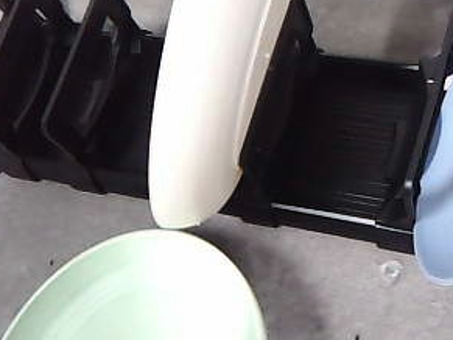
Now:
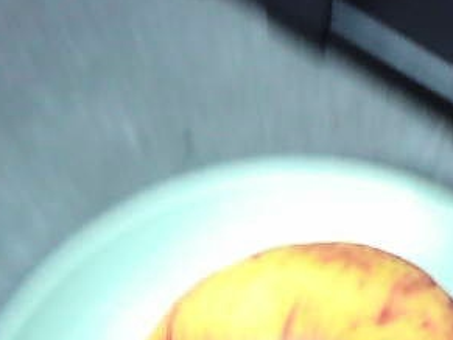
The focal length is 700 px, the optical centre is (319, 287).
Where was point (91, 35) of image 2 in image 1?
out of view
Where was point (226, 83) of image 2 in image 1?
[64, 229]
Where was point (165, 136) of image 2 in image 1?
[41, 267]
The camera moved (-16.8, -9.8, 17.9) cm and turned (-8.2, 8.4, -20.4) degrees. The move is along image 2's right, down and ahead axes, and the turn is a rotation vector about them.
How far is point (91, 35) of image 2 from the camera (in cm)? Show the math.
In image 1: out of view, so can't triangulate
Estimated depth ≈ 25.8 cm
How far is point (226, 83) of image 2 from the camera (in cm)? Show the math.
In image 1: (64, 229)
Lens distortion: small
Corrected for the turn = (64, 229) rotated by (8.2, -8.4, 20.4) degrees = (-9, 7)
Disparity in x = -9 − 226 = -235 px
Pixels from centre = -9 − 319 = -328 px
Depth = (focal length × move right − pixels from centre × move ahead) / disparity = (700 × (-16.8) − (-328) × 17.9) / (-235) = (-11760 − (-5871.2)) / (-235) = -5888.8 / (-235) = 25.1 cm
